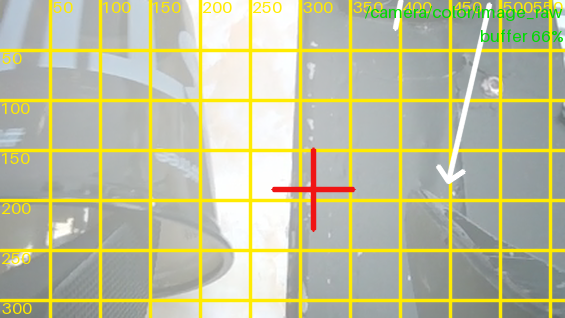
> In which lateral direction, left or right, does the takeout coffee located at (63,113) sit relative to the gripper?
Left.
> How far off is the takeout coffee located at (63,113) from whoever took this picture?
Approx. 12 cm.
